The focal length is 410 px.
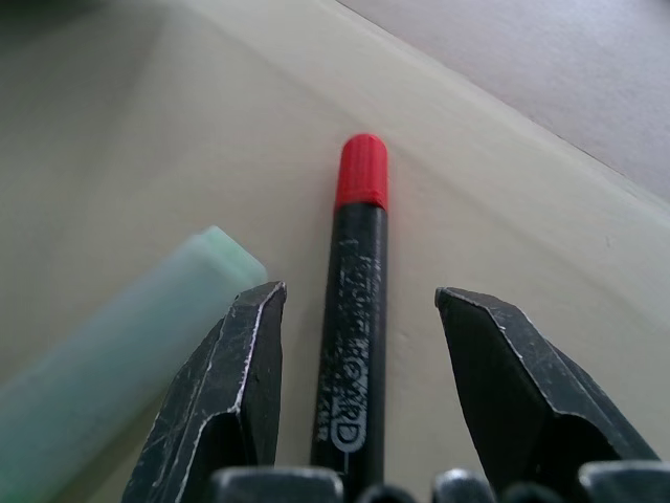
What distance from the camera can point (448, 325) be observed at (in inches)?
3.60

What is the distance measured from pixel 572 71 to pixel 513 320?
142 mm

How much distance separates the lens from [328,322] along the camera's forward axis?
10.8cm

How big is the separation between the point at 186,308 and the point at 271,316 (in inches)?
1.32

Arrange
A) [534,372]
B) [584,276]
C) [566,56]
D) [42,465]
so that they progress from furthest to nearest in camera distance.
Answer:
[566,56], [584,276], [42,465], [534,372]

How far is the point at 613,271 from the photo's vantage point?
12.7 cm

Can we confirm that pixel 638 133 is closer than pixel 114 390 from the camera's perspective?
No

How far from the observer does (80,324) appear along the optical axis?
10.4 cm

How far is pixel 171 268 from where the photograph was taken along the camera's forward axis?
0.358 ft

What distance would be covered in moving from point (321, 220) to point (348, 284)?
0.03 meters

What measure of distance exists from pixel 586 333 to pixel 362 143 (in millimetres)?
87

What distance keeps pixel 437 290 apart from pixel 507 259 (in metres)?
0.03

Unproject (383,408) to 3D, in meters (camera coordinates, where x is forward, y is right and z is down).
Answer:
(0.101, 0.013, 0.038)

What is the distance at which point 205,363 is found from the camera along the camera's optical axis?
2.62 inches

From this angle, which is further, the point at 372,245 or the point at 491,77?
the point at 491,77

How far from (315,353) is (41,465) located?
6.6 centimetres

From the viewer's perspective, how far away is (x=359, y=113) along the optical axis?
0.492ft

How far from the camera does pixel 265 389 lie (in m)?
0.07

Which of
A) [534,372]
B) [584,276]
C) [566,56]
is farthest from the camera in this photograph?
[566,56]

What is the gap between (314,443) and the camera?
3.79 inches

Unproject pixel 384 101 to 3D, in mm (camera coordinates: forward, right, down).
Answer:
(153, 21, -56)

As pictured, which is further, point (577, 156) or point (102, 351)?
point (577, 156)

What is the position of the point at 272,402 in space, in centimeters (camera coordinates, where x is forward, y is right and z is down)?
(7.6, -1.1, 2.8)
